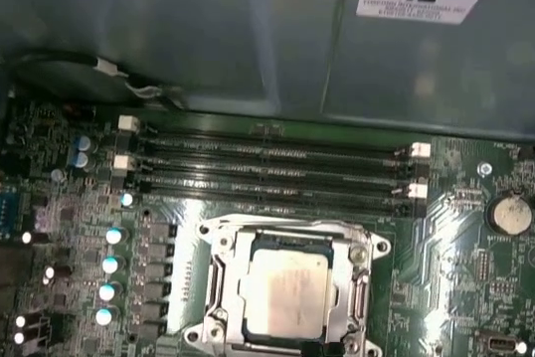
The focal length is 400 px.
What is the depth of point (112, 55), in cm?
16.3
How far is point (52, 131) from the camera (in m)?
0.213
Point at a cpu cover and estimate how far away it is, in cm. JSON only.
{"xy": [285, 231], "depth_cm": 20.4}
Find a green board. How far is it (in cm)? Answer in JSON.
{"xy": [459, 292], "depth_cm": 20.7}
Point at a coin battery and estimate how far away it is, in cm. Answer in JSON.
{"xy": [510, 214], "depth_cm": 20.4}
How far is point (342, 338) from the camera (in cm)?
19.9
